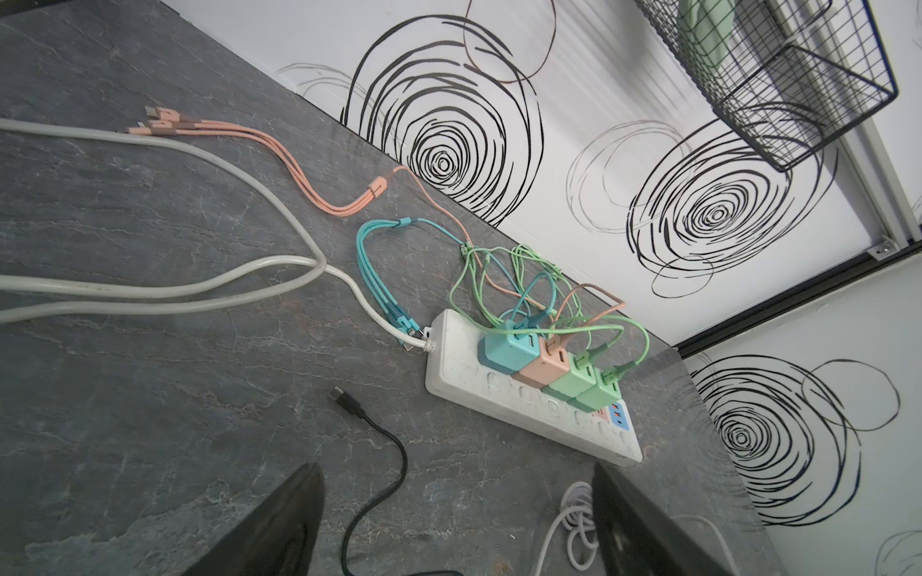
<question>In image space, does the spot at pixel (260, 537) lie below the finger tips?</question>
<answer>Yes</answer>
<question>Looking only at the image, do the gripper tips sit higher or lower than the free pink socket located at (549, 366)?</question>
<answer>Lower</answer>
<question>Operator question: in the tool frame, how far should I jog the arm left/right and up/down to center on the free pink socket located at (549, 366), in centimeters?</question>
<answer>Right 9.1 cm and down 11.2 cm</answer>
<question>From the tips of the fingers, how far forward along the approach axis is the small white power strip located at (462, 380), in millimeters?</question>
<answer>163 mm</answer>
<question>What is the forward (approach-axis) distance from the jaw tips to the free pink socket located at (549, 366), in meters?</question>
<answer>0.185 m</answer>
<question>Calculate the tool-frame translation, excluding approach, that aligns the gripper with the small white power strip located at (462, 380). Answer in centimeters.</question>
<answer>Right 0.7 cm and down 10.7 cm</answer>
